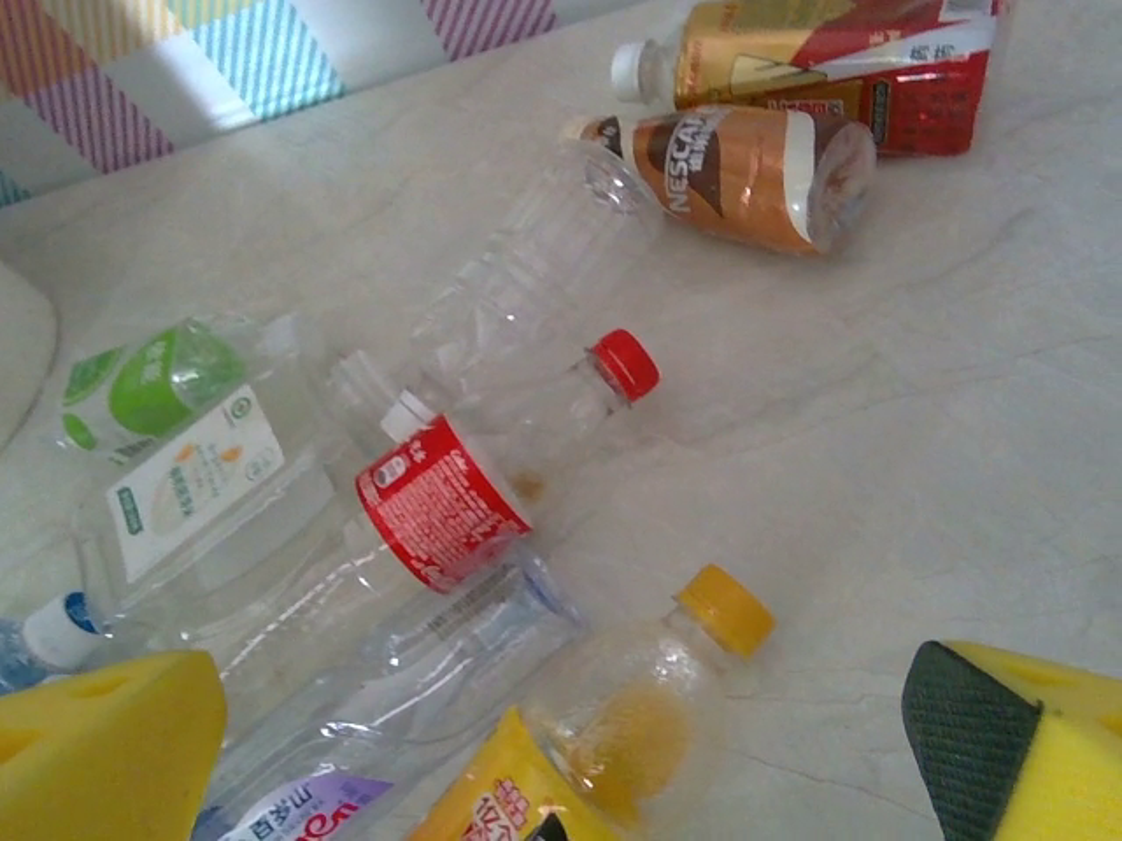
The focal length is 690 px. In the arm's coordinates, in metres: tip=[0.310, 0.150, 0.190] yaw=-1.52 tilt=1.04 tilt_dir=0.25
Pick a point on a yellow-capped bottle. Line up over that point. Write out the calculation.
Yellow-capped bottle: at (724, 605)
Where the gripper would land: (724, 776)
Gap right in the image ≈ 0.011 m
Gap up in the image ≈ 0.046 m
Image right, in the arm's axes = (cos(yaw), sin(yaw)) = (cos(-1.52), sin(-1.52)) = (0.051, -0.999)
Image up, in the arm's axes = (-sin(yaw), cos(yaw)) = (0.999, 0.051)
Move = gap right · image right + gap up · image up = 0.011 · (0.051, -0.999) + 0.046 · (0.999, 0.051) = (0.047, -0.009) m
Goal = tip + move = (0.310, 0.150) + (0.047, -0.009) = (0.357, 0.141) m
Distance to move = √(0.047² + (-0.009)²) = 0.048 m
Already lined up (within 0.02 m)? 0.048 ≥ 0.02, so no
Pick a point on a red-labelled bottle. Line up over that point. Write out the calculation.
Red-labelled bottle: at (439, 508)
Where the gripper would land: (724, 776)
Gap right in the image ≈ -0.089 m
Gap up in the image ≈ 0.091 m
Image right, in the arm's axes = (cos(yaw), sin(yaw)) = (cos(-1.52), sin(-1.52)) = (0.051, -0.999)
Image up, in the arm's axes = (-sin(yaw), cos(yaw)) = (0.999, 0.051)
Move = gap right · image right + gap up · image up = -0.089 · (0.051, -0.999) + 0.091 · (0.999, 0.051) = (0.086, 0.094) m
Goal = tip + move = (0.310, 0.150) + (0.086, 0.094) = (0.396, 0.244) m
Distance to move = √(0.086² + 0.094²) = 0.127 m
Already lined up (within 0.02 m)? 0.127 ≥ 0.02, so no
